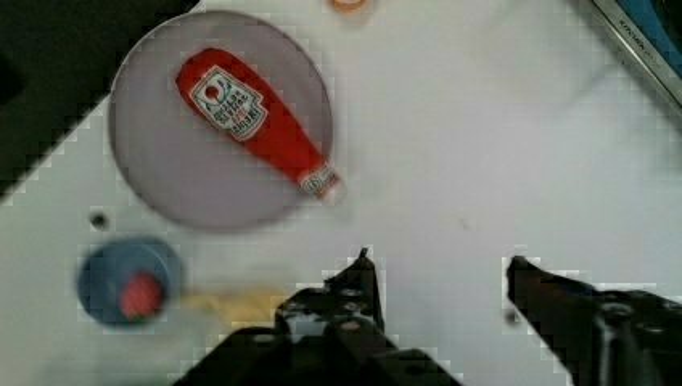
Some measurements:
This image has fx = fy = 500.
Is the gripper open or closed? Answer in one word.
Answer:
Open
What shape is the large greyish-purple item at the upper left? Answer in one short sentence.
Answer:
It is round.
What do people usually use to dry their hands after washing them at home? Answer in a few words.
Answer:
A hand towel
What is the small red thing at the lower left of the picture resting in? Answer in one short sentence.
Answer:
It is resting in a small blue bowl.
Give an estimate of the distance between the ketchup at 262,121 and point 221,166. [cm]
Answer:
8.0cm
